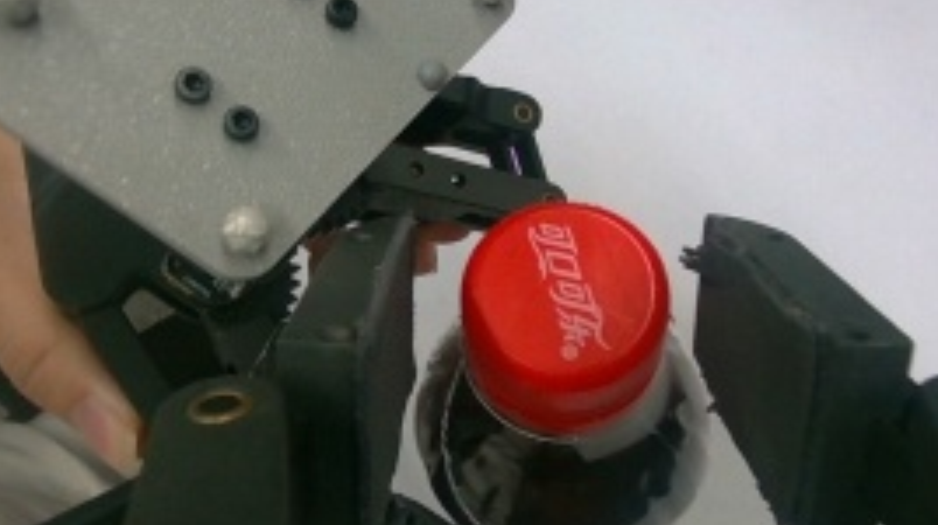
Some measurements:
The estimated width of the red cap is 2.9 cm.
The bottle has a depth from the camera of 11.1 cm.
The estimated depth of the red cap from the camera is 11.2 cm.
